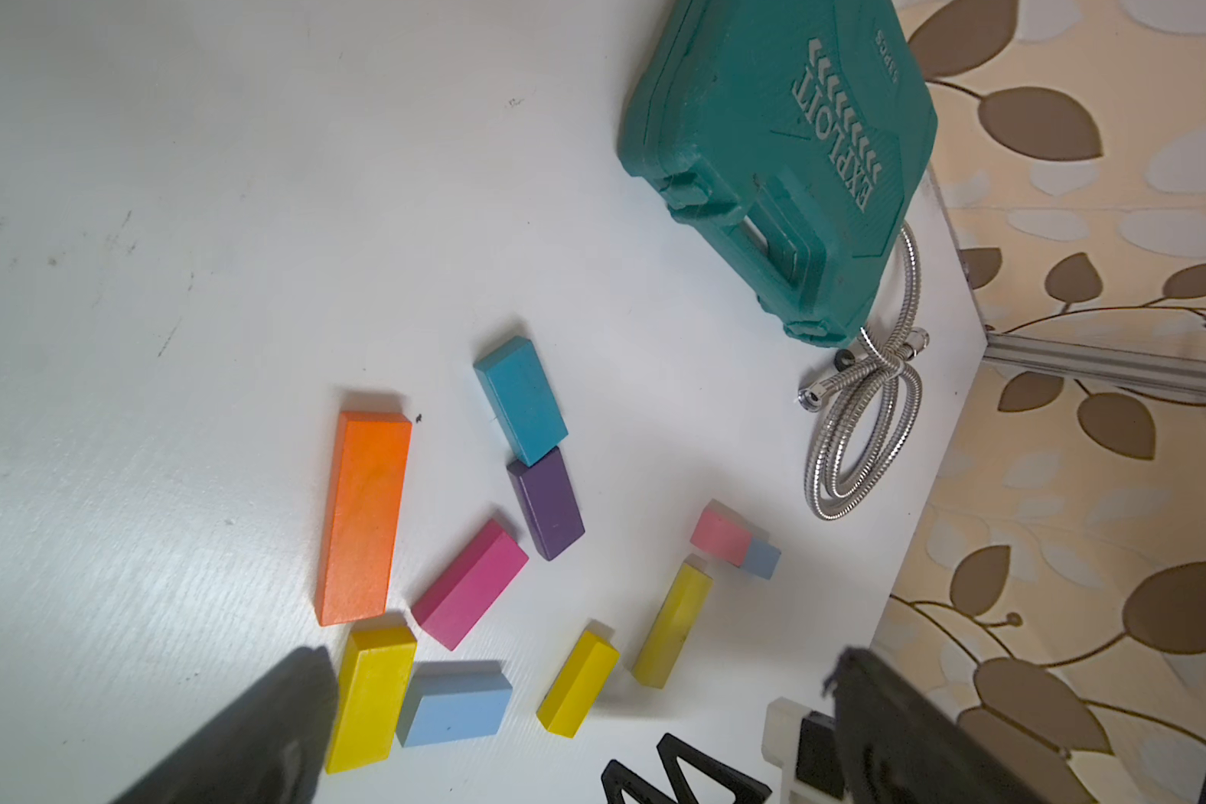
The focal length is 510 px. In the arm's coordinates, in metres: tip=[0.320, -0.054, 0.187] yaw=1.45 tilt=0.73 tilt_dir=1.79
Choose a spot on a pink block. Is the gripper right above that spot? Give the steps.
Pink block: at (480, 572)
Going straight down, the gripper lands at: (337, 437)
Error right in the image ~ 0.062 m
Error up in the image ~ -0.085 m
Image right, in the arm's axes = (cos(yaw), sin(yaw)) = (cos(1.45), sin(1.45)) = (0.121, 0.993)
Image up, in the arm's axes = (-sin(yaw), cos(yaw)) = (-0.993, 0.121)
Move = error right * image right + error up * image up = 0.062 * (0.121, 0.993) + (-0.085) * (-0.993, 0.121) = (0.092, 0.051) m
New position = tip + move = (0.320, -0.054) + (0.092, 0.051) = (0.412, -0.003) m
Distance to move = sqrt(0.092**2 + 0.051**2) = 0.105 m
Lined up (within 0.02 m)? 0.105 >= 0.02, so no
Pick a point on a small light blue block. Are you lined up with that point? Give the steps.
Small light blue block: at (511, 375)
Going straight down, the gripper lands at: (337, 437)
Error right in the image ~ 0.083 m
Error up in the image ~ 0.014 m
Image right, in the arm's axes = (cos(yaw), sin(yaw)) = (cos(1.45), sin(1.45)) = (0.121, 0.993)
Image up, in the arm's axes = (-sin(yaw), cos(yaw)) = (-0.993, 0.121)
Move = error right * image right + error up * image up = 0.083 * (0.121, 0.993) + 0.014 * (-0.993, 0.121) = (-0.004, 0.084) m
New position = tip + move = (0.320, -0.054) + (-0.004, 0.084) = (0.316, 0.030) m
Distance to move = sqrt((-0.004)**2 + 0.084**2) = 0.084 m
Lined up (within 0.02 m)? 0.084 >= 0.02, so no
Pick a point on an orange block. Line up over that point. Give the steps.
Orange block: at (373, 438)
Going straight down, the gripper lands at: (337, 437)
Error right in the image ~ 0.013 m
Error up in the image ~ -0.002 m
Image right, in the arm's axes = (cos(yaw), sin(yaw)) = (cos(1.45), sin(1.45)) = (0.121, 0.993)
Image up, in the arm's axes = (-sin(yaw), cos(yaw)) = (-0.993, 0.121)
Move = error right * image right + error up * image up = 0.013 * (0.121, 0.993) + (-0.002) * (-0.993, 0.121) = (0.004, 0.013) m
New position = tip + move = (0.320, -0.054) + (0.004, 0.013) = (0.324, -0.041) m
Distance to move = sqrt(0.004**2 + 0.013**2) = 0.014 m
Already lined up (within 0.02 m)? 0.014 < 0.02, so yes
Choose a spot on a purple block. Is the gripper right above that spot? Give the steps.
Purple block: at (542, 483)
Going straight down, the gripper lands at: (337, 437)
Error right in the image ~ 0.102 m
Error up in the image ~ -0.048 m
Image right, in the arm's axes = (cos(yaw), sin(yaw)) = (cos(1.45), sin(1.45)) = (0.121, 0.993)
Image up, in the arm's axes = (-sin(yaw), cos(yaw)) = (-0.993, 0.121)
Move = error right * image right + error up * image up = 0.102 * (0.121, 0.993) + (-0.048) * (-0.993, 0.121) = (0.060, 0.095) m
New position = tip + move = (0.320, -0.054) + (0.060, 0.095) = (0.380, 0.041) m
Distance to move = sqrt(0.060**2 + 0.095**2) = 0.112 m
Lined up (within 0.02 m)? 0.112 >= 0.02, so no
